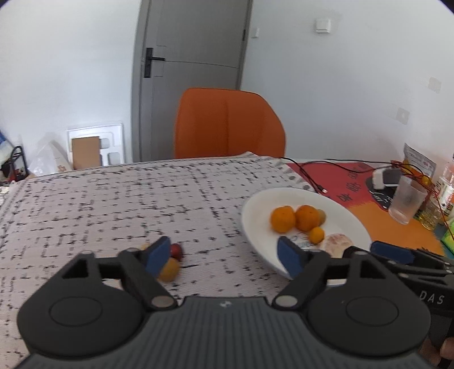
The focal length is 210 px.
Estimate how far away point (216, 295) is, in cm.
21.0
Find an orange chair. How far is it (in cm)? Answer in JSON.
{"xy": [227, 125], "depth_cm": 79.3}
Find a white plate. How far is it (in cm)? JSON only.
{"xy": [255, 224], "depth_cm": 29.0}
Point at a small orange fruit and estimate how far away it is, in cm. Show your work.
Location: (316, 235)
Endpoints: (309, 242), (323, 229)
Span in the image = sqrt((323 - 309)^2 + (242 - 229)^2) = 19 px
Real span ≈ 2.7 cm
Distance = focal length * real span / span in the image = 210 * 2.7 / 19 = 29.8 cm
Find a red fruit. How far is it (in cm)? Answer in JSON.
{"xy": [176, 251], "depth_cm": 23.2}
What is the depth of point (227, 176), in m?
0.439
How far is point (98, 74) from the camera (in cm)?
115.7
